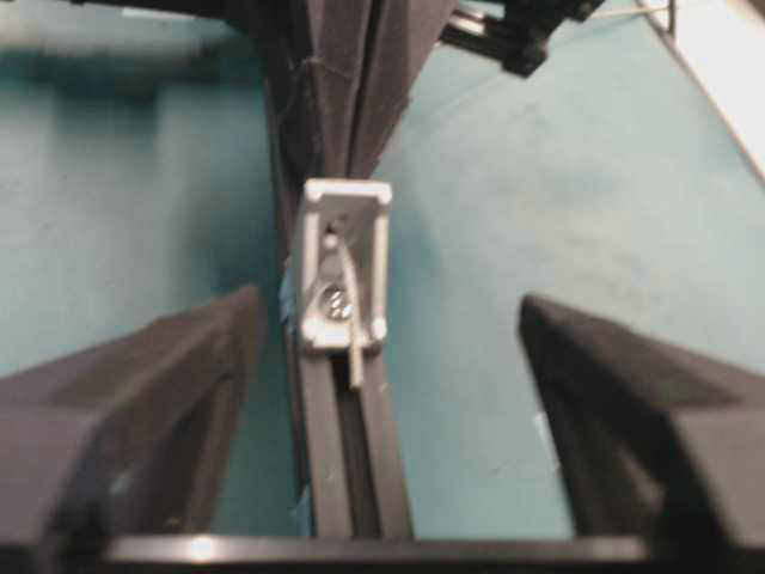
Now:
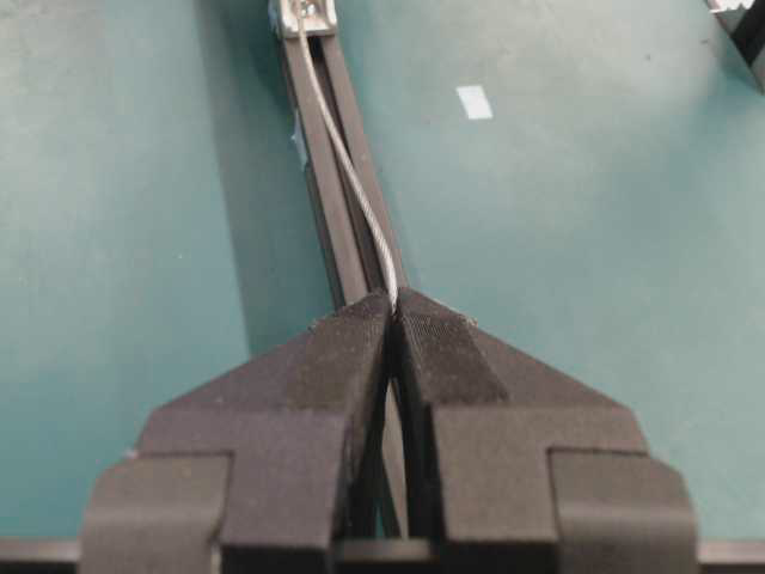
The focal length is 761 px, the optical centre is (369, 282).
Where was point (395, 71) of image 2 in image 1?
[454, 379]
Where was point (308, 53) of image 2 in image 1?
[336, 380]
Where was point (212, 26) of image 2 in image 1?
[193, 286]
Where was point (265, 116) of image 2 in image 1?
[254, 449]
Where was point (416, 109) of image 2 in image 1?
[485, 448]
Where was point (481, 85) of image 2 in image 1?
hidden
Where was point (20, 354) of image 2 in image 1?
out of view
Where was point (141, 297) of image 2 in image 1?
out of view
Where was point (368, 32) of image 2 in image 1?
[417, 312]
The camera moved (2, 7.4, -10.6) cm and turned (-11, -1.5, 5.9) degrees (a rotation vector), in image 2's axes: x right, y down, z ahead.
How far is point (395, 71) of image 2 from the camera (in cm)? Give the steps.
In image 1: (454, 379)
Lens distortion: small
Corrected for the turn = (454, 379) rotated by (11, 1.5, -5.9) degrees = (476, 222)
Parallax in y = 222 − 71 = 151 px
Pixels from centre = 222 − 282 = -60 px
Depth = (focal length × move down − pixels from centre × move ahead) / parallax = (761 × 7.4 − (-60) × (-10.6)) / 151 = (5631.4 − 636) / 151 = 4995.4 / 151 = 33.1 cm
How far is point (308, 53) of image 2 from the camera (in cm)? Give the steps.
In image 1: (336, 380)
Lens distortion: small
Corrected for the turn = (336, 380) rotated by (11, 1.5, -5.9) degrees = (359, 235)
Parallax in y = 235 − 53 = 182 px
Pixels from centre = 235 − 282 = -47 px
Depth = (focal length × move down − pixels from centre × move ahead) / parallax = (761 × 7.4 − (-47) × (-10.6)) / 182 = (5631.4 − 498.2) / 182 = 5133.2 / 182 = 28.2 cm
